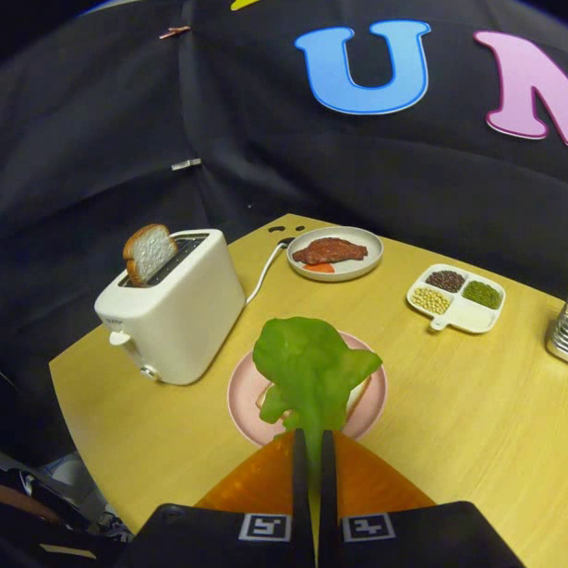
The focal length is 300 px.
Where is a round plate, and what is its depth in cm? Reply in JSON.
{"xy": [349, 269], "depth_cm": 60.0}
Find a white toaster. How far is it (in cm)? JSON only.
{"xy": [168, 317], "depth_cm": 35.0}
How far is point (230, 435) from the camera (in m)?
0.351
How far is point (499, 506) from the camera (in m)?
0.228
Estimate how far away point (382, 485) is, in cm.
9.4
